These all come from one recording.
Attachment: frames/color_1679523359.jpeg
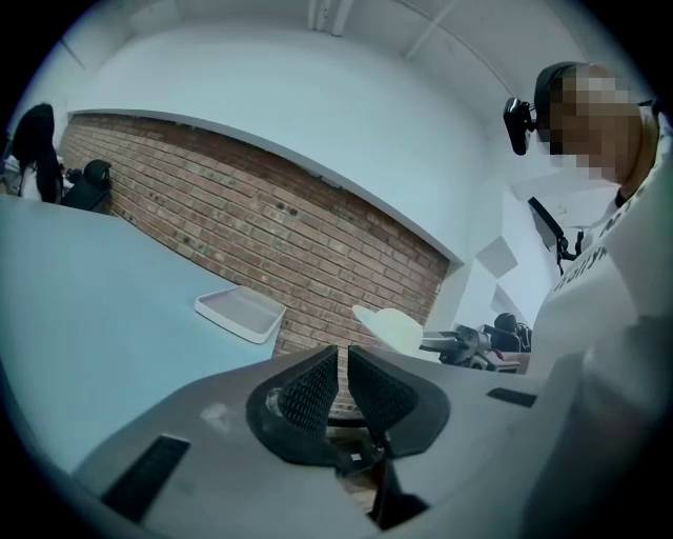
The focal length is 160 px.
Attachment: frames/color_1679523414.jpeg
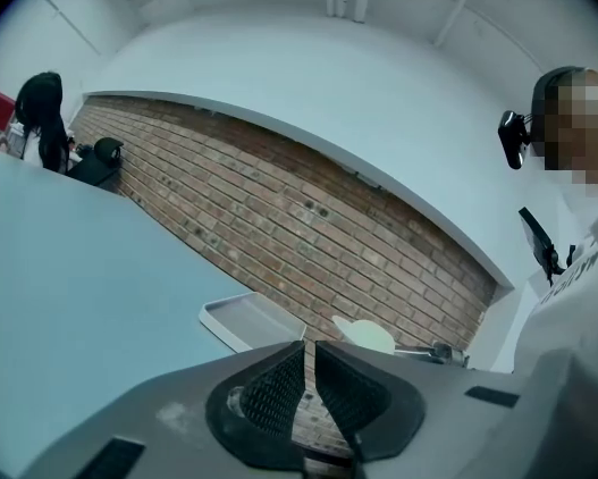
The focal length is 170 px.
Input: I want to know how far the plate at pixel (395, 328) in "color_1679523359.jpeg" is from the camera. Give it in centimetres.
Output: 21.2 cm.
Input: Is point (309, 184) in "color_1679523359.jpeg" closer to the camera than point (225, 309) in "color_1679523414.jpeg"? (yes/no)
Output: No.
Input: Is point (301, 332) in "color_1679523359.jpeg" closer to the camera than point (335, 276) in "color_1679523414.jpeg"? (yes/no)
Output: No.
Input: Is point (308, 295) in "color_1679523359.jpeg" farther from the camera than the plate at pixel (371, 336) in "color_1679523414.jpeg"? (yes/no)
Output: Yes.
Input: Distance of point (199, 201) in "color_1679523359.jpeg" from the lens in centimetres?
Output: 62.9 cm.
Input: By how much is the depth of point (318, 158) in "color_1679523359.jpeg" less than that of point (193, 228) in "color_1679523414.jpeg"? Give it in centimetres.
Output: 12.9 cm.
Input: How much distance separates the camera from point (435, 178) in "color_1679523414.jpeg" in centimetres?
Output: 58.9 cm.
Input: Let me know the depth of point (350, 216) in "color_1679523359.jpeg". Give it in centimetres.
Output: 83.3 cm.
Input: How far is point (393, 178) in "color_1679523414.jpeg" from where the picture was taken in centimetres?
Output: 60.3 cm.
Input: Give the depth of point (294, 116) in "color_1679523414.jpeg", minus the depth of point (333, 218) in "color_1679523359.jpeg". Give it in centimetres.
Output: -15.3 cm.
